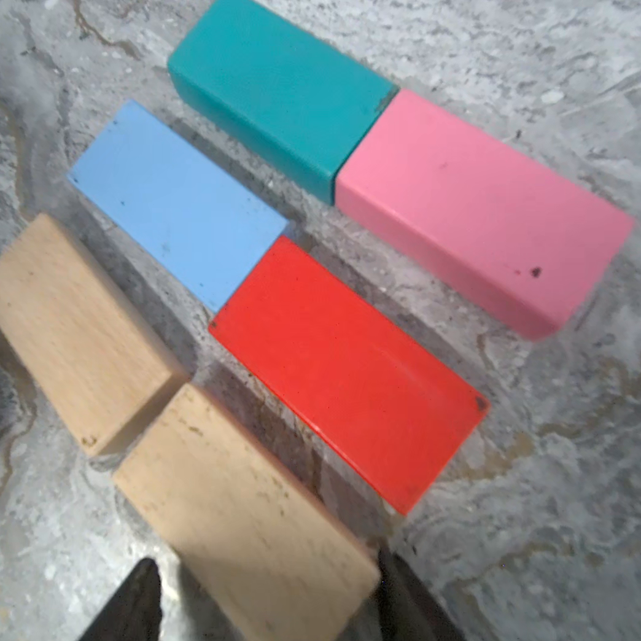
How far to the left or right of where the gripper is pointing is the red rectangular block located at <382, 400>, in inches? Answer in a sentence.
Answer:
The horizontal offset in the image from the tool tip to the red rectangular block located at <382, 400> is 1 inch right.
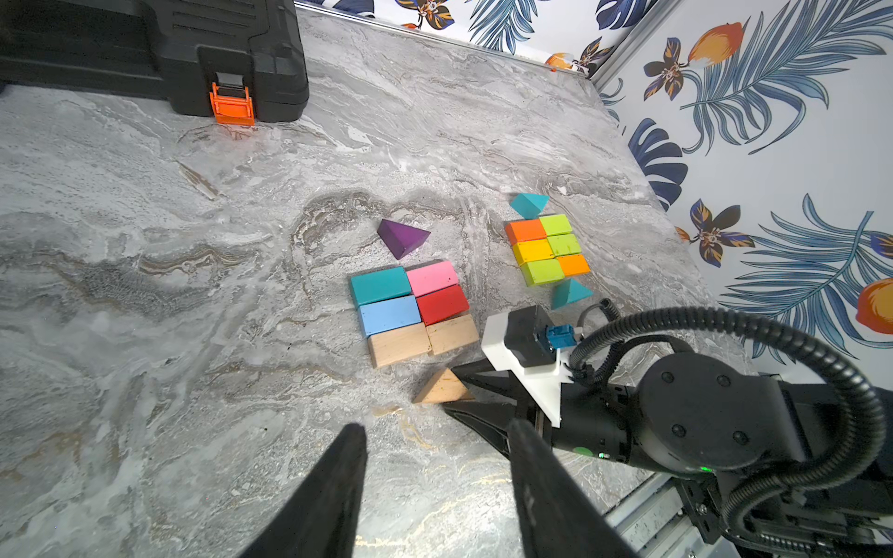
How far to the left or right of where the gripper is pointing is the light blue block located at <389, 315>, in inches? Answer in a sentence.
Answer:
The horizontal offset in the image from the tool tip to the light blue block located at <389, 315> is 2 inches left.
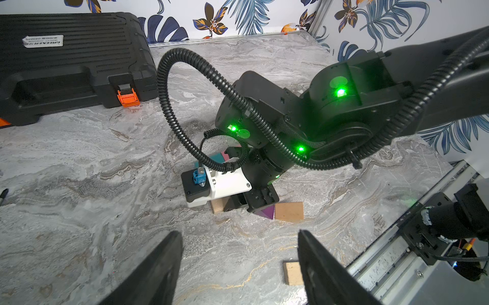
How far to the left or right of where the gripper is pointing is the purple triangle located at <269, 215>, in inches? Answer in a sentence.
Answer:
The horizontal offset in the image from the tool tip to the purple triangle located at <269, 215> is 2 inches right.
